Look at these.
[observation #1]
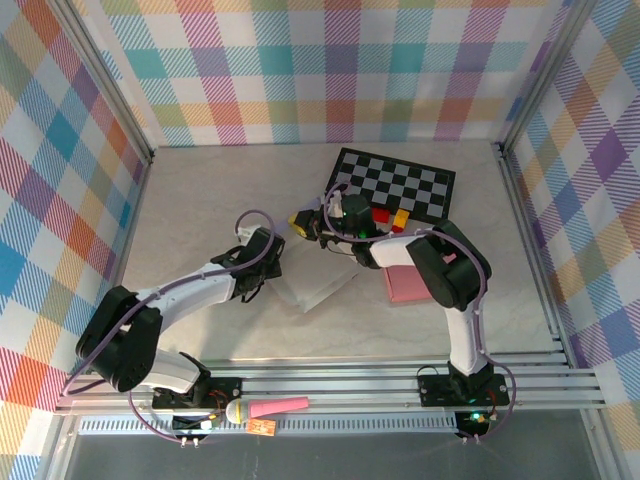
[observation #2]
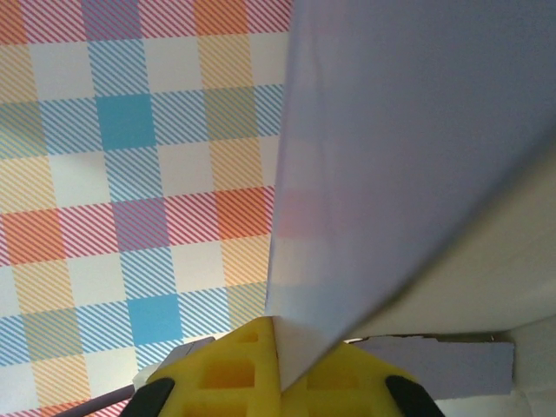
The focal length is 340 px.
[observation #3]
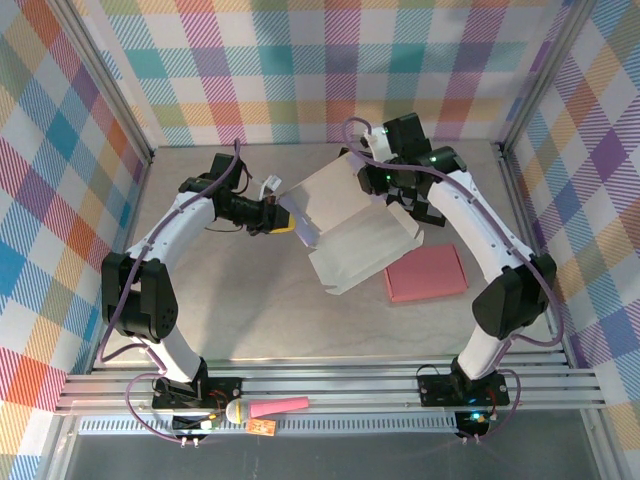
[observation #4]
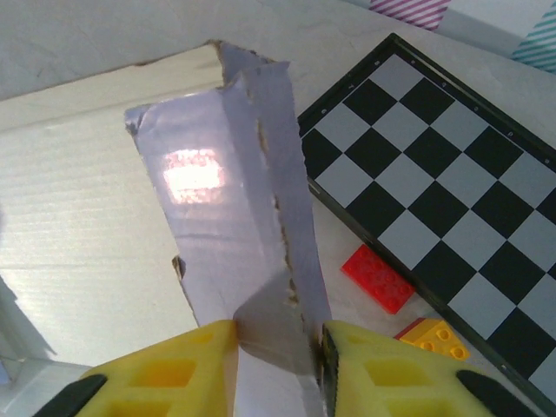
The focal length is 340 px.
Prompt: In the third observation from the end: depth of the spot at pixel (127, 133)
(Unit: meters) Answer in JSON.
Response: {"estimate_m": 0.570}

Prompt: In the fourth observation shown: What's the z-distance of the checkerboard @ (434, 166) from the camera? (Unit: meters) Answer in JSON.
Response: {"estimate_m": 0.321}

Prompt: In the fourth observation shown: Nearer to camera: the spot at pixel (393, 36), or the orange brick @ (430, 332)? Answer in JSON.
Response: {"estimate": "orange brick @ (430, 332)"}

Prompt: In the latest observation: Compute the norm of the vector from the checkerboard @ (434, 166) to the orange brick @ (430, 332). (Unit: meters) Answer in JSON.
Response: {"estimate_m": 0.150}

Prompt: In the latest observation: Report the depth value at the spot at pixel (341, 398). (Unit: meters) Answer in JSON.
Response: {"estimate_m": 0.069}

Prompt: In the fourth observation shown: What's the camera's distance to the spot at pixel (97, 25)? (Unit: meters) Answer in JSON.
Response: {"estimate_m": 0.453}

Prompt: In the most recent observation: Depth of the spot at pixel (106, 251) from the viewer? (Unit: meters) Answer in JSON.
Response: {"estimate_m": 0.141}

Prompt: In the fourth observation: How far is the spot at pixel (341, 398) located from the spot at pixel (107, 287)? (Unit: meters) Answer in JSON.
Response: {"estimate_m": 0.120}

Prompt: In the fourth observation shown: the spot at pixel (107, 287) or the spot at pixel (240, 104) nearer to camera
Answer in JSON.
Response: {"estimate": "spot at pixel (240, 104)"}

